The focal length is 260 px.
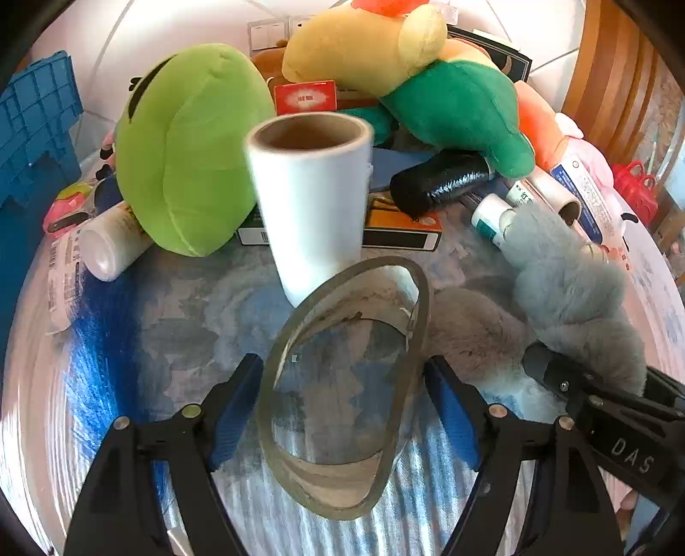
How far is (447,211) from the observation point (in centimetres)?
18.0

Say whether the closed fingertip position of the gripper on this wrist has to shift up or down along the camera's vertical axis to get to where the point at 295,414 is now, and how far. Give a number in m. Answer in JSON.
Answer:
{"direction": "down", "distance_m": 0.022}

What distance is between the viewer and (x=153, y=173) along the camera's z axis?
8.3 cm

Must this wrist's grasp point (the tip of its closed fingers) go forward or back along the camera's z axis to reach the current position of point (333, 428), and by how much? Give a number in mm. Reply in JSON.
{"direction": "back", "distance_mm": 26}

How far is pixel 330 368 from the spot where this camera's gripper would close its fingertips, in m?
0.013

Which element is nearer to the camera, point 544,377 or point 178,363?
point 544,377

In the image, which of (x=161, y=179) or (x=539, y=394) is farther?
(x=539, y=394)

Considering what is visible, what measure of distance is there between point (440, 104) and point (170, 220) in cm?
16.2

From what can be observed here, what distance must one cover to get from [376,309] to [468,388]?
0.059 meters

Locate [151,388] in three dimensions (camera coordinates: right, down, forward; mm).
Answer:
(-101, 53, 106)

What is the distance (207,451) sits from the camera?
0.059 meters

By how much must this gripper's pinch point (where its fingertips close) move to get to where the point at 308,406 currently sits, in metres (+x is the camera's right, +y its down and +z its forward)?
(-0.015, 0.018, -0.021)

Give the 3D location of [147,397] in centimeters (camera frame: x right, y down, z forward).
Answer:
(-10.3, 5.8, 10.3)

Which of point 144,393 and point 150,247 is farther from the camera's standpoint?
point 150,247

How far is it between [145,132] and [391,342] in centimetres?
14.8

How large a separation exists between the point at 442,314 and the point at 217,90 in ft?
0.507

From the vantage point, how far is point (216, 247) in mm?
134

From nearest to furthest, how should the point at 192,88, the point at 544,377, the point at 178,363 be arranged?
the point at 192,88
the point at 544,377
the point at 178,363

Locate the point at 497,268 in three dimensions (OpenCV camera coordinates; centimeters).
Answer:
(10.5, -1.3, 15.4)

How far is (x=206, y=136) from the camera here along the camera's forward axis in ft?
0.282

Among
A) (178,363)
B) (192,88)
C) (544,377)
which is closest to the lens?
(192,88)

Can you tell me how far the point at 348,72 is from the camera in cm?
11.5

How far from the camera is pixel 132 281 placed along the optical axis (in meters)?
0.142

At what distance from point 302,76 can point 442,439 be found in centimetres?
20.8

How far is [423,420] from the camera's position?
0.346ft

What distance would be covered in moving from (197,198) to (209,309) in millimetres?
63

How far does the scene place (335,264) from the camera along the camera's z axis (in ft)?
0.323
